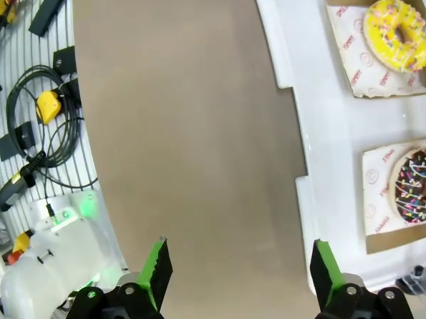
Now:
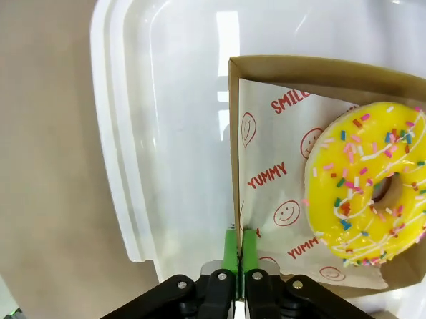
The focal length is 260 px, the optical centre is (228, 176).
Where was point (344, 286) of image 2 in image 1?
[402, 94]
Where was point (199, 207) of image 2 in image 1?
[313, 58]
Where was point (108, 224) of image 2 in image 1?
[251, 87]
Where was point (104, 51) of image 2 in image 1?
out of view
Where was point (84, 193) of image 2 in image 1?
[233, 68]
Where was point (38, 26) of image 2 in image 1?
out of view
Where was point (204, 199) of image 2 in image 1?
[315, 53]
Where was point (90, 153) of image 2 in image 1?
[240, 41]
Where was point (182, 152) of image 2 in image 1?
[301, 29]
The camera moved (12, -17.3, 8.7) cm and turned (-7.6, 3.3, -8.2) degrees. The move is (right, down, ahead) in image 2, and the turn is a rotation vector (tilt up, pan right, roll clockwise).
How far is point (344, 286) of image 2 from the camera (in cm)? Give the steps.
Match in image 1: (402, 94)
Lens distortion: too large to triangulate
Depth by eye: about 15.4 cm
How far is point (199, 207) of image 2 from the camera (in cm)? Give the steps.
Match in image 1: (313, 58)
Lens distortion: too large to triangulate
Depth by eye: about 16.1 cm
